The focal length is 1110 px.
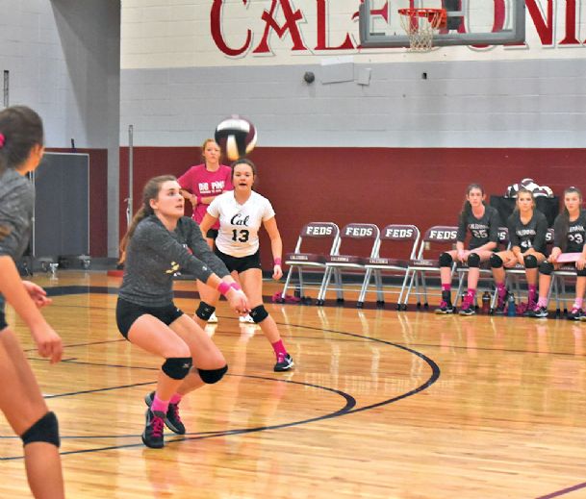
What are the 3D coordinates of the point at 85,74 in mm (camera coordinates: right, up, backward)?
(-3584, 3020, -19156)

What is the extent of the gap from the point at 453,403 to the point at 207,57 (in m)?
10.8

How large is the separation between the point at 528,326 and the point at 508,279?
6.01 ft

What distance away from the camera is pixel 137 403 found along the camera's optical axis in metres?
7.48

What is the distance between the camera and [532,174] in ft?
51.0

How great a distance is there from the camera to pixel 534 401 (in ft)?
25.3

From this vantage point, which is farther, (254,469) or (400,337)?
(400,337)

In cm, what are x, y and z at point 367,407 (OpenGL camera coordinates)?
(50, -106, -746)

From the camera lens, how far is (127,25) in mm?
17859

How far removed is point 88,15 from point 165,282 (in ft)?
45.1

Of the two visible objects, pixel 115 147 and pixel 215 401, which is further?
pixel 115 147

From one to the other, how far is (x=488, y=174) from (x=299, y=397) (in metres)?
8.66

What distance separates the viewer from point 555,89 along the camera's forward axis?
15.2 meters

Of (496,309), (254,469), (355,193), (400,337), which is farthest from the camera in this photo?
(355,193)

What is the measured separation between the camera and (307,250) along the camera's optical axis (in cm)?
1680

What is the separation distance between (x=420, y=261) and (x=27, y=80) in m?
8.01

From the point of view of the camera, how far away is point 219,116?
17.3 meters

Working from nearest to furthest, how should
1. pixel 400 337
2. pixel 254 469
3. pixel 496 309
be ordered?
pixel 254 469 < pixel 400 337 < pixel 496 309

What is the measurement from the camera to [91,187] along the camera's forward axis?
19.2 m

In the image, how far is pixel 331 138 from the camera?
16.7 meters

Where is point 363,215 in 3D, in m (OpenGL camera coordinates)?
(1.04, 0.50, -16.50)

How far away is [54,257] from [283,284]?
13.8ft

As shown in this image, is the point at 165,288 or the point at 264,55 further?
the point at 264,55
